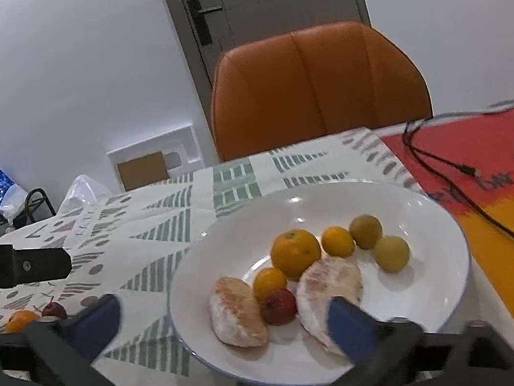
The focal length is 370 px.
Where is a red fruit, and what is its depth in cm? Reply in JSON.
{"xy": [278, 307], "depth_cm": 22.5}
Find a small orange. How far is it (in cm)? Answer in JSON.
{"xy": [297, 248], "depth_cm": 25.4}
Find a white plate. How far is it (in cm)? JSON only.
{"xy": [426, 292], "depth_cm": 19.8}
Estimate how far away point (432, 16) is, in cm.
92.1
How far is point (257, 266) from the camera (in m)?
0.295
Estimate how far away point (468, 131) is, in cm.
40.8
